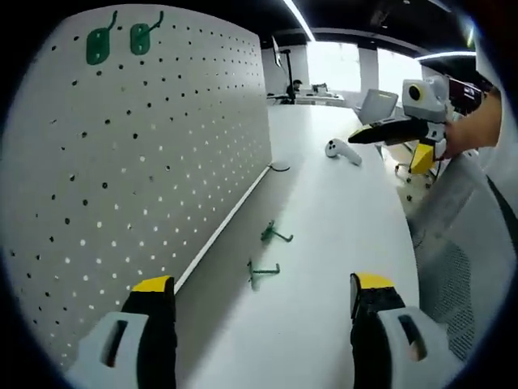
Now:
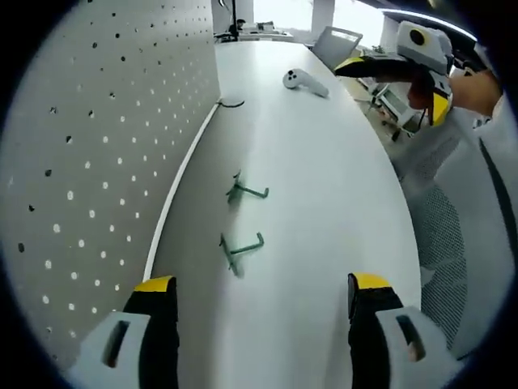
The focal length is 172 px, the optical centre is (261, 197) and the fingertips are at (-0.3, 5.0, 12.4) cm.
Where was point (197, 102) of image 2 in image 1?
[247, 160]
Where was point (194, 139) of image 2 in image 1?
[242, 197]
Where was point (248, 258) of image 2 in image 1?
[265, 280]
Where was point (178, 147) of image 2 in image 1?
[225, 201]
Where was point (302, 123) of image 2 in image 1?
[333, 189]
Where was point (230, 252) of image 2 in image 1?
[253, 271]
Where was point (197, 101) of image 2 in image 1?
[247, 159]
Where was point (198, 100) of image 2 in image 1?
[248, 158]
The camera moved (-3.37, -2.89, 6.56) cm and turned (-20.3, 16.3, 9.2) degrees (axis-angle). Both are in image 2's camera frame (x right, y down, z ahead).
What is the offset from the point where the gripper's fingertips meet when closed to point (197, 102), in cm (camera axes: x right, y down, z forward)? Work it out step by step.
Same point in image 1: (247, 160)
Lens distortion: too large to triangulate
Depth by eye ~ 23.9 cm
Right of the camera ~ -10.5 cm
Down from the camera ~ -15.8 cm
Offset = (right, down, depth) - fingertips = (-10.5, -15.8, 23.9) - (-0.3, 5.0, 12.4) = (-10.2, -20.8, 11.5) cm
If I closed now, would that point be between the fingertips? no
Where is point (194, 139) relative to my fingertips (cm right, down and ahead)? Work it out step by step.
Same point in image 1: (242, 197)
Lens distortion: too large to triangulate
Depth by eye ~ 25.6 cm
Right of the camera ~ -11.0 cm
Down from the camera ~ -9.6 cm
Offset = (right, down, depth) - fingertips = (-11.0, -9.6, 25.6) - (-0.3, 5.0, 12.4) = (-10.7, -14.6, 13.2) cm
If I closed now, would that point be between the fingertips? no
